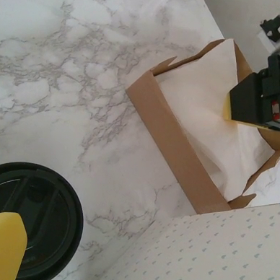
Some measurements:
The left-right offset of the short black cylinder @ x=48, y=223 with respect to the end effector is 8.3 cm left.
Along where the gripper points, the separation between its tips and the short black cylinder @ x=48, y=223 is 7.2 cm.
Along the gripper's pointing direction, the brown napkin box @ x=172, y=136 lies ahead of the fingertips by 23.6 cm.
